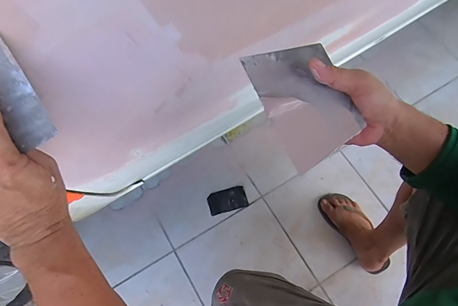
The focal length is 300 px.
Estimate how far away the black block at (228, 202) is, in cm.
91.9
